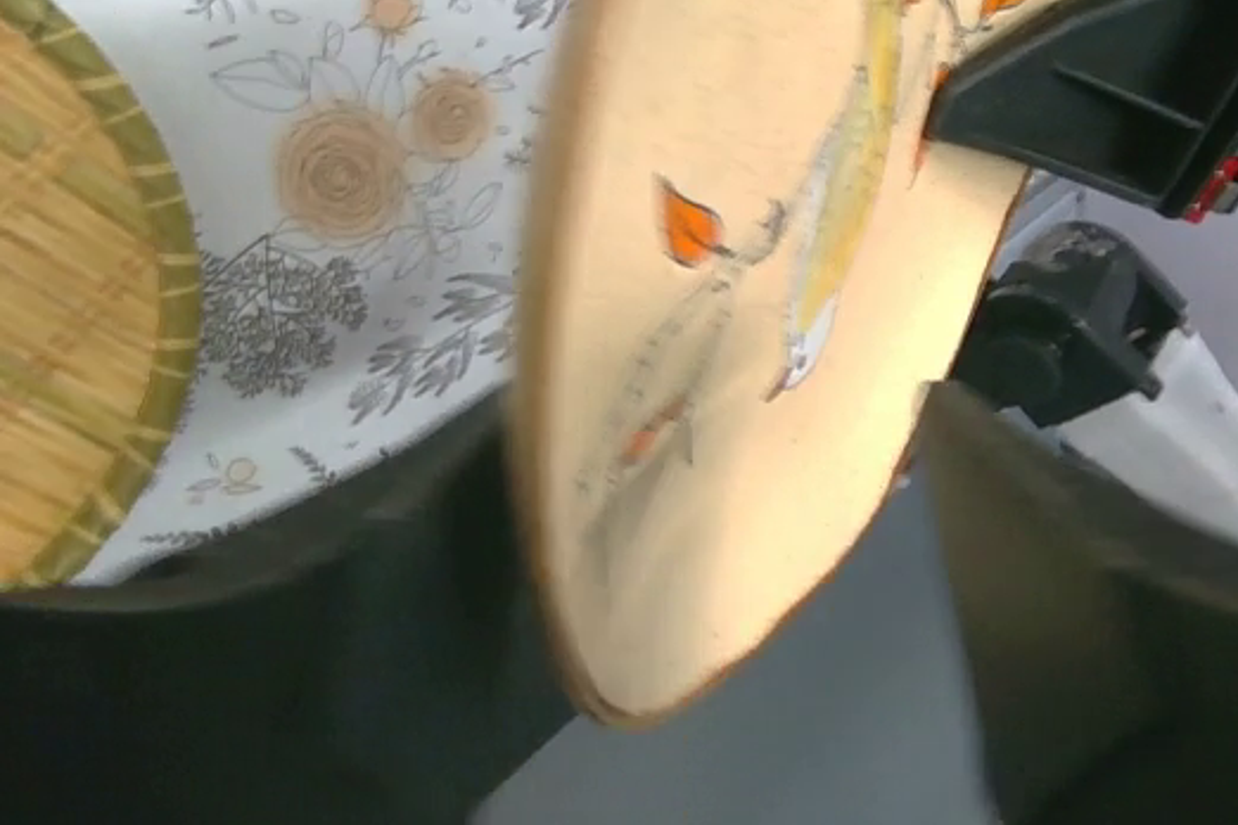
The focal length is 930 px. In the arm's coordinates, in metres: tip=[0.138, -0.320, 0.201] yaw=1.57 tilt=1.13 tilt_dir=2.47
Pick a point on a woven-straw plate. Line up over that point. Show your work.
Woven-straw plate: at (98, 233)
Spot straight below the gripper: (699, 395)
Gap right in the picture ≈ -0.035 m
Gap up in the picture ≈ 0.024 m
Picture right, in the arm's axes = (cos(yaw), sin(yaw)) = (cos(1.57), sin(1.57)) = (0.001, 1.000)
Picture up, in the arm's axes = (-sin(yaw), cos(yaw)) = (-1.000, 0.001)
Move = gap right · picture right + gap up · picture up = -0.035 · (0.001, 1.000) + 0.024 · (-1.000, 0.001) = (-0.024, -0.035) m
Target = tip + move = (0.138, -0.320) + (-0.024, -0.035) = (0.114, -0.355) m
Length of the move = √((-0.024)² + (-0.035)²) = 0.042 m
Lined up before the move (within 0.02 m)? 0.042 ≥ 0.02, so no
